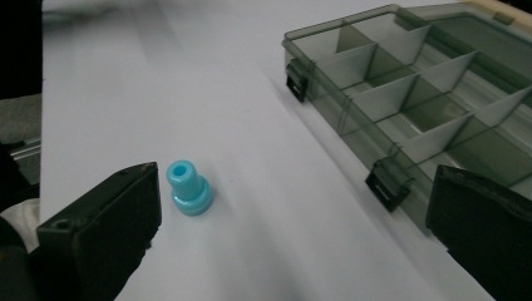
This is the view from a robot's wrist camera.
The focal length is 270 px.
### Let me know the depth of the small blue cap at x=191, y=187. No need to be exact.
0.17 metres

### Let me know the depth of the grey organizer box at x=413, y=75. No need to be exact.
0.20 metres

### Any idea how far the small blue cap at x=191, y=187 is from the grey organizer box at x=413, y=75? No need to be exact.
0.18 metres

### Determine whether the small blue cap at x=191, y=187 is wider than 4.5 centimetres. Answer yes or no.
no

